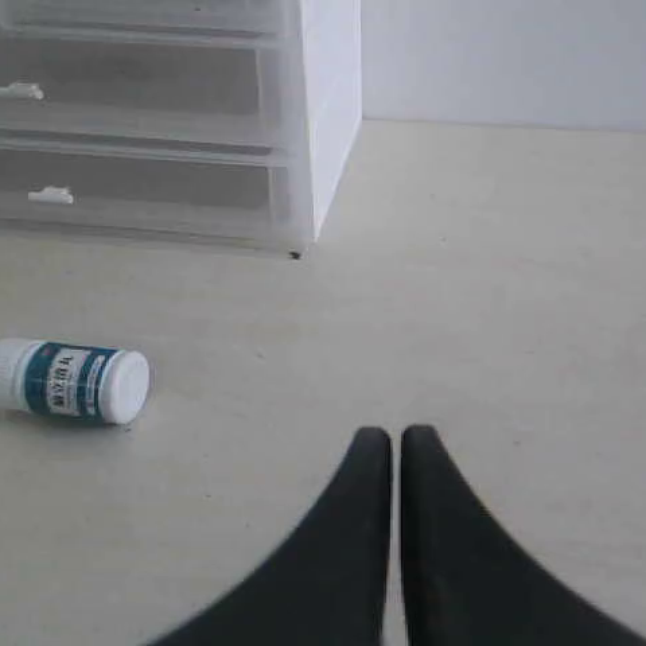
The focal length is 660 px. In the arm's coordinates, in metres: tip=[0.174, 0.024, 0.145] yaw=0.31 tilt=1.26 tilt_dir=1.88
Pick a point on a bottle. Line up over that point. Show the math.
Bottle: at (42, 377)
Spot straight below the gripper: below the image
Error right in the image ~ -0.168 m
Error up in the image ~ 0.154 m
Image right, in the arm's axes = (cos(yaw), sin(yaw)) = (cos(0.31), sin(0.31)) = (0.952, 0.305)
Image up, in the arm's axes = (-sin(yaw), cos(yaw)) = (-0.305, 0.952)
Move = error right * image right + error up * image up = -0.168 * (0.952, 0.305) + 0.154 * (-0.305, 0.952) = (-0.207, 0.095) m
New position = tip + move = (0.174, 0.024) + (-0.207, 0.095) = (-0.033, 0.119) m
Distance to move = sqrt((-0.207)**2 + 0.095**2) = 0.228 m
Lined up before moving (within 0.02 m)? 0.228 >= 0.02, so no
